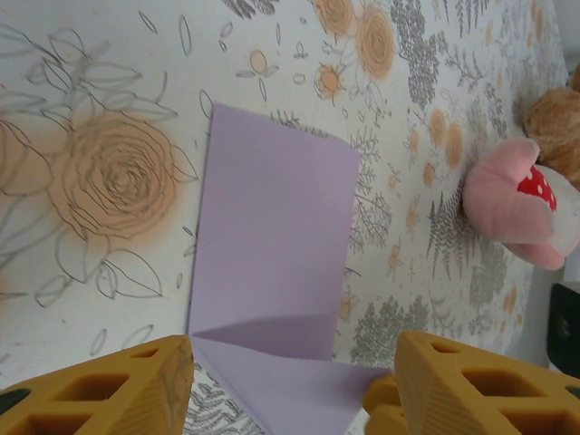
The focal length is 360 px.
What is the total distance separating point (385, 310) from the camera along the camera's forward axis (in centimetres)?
26.0

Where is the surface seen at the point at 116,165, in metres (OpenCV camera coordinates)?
(-0.056, -0.017, 0.118)

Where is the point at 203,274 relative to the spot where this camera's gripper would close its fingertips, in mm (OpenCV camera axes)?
(-36, -12, 53)

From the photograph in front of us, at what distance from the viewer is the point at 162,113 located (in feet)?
0.42

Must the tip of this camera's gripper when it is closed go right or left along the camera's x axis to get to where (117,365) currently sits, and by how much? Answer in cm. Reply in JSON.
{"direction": "left", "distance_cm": 3.7}

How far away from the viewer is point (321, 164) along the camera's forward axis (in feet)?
0.63

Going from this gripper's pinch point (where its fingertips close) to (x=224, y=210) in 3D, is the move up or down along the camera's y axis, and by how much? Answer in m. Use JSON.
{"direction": "up", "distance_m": 0.038}

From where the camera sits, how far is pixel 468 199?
331mm

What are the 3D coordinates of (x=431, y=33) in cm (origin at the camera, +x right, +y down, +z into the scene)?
(10.9, -13.9, 26.6)

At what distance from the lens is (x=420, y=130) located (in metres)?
0.27

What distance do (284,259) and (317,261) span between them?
0.03 m

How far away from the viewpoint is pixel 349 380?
0.18 meters

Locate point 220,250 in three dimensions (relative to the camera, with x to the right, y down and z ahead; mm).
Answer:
(-28, 14, 151)

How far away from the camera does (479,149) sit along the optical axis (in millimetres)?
368

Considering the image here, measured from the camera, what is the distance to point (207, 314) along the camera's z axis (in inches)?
5.91

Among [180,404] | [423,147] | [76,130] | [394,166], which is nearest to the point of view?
[180,404]

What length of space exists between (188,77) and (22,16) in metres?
0.05

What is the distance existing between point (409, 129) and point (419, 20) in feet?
0.25

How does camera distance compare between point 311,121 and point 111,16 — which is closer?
point 111,16

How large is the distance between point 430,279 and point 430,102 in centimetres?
15.0

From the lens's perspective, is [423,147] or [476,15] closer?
[423,147]

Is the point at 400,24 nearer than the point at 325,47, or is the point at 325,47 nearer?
the point at 325,47

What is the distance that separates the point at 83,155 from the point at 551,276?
82.6 centimetres

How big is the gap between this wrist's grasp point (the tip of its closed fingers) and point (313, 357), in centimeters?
12.2

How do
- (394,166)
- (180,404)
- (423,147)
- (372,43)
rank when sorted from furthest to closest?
1. (423,147)
2. (394,166)
3. (372,43)
4. (180,404)

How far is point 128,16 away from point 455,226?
32.1 centimetres

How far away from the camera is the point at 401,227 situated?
0.863 feet
